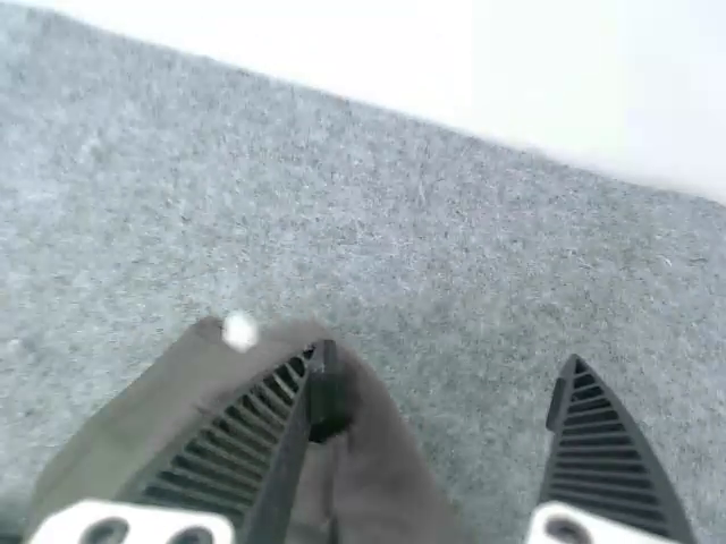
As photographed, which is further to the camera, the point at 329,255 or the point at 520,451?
the point at 329,255

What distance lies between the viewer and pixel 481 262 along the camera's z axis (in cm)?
28.4

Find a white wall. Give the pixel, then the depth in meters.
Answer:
(545, 68), 0.270 meters

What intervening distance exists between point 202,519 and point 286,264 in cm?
20.9

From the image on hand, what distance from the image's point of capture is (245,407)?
0.102 metres

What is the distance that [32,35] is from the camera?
0.319 m

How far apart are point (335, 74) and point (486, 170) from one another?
109 millimetres

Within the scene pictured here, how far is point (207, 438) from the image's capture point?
92mm

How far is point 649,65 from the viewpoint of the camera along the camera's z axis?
251 mm

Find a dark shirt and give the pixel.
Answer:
(160, 409)

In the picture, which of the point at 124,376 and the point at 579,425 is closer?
the point at 579,425

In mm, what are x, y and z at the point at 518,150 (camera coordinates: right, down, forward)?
(88, -74, 311)

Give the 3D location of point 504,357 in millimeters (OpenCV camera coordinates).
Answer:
(68, 44, 266)

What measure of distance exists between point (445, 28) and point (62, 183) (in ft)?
0.734

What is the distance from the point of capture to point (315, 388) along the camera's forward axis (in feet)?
0.390

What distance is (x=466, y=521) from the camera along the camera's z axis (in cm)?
23.8

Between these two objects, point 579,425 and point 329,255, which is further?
point 329,255

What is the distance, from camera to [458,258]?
28.4 centimetres

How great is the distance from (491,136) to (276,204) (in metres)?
0.137

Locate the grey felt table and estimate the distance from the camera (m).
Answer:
(374, 217), 0.290 m
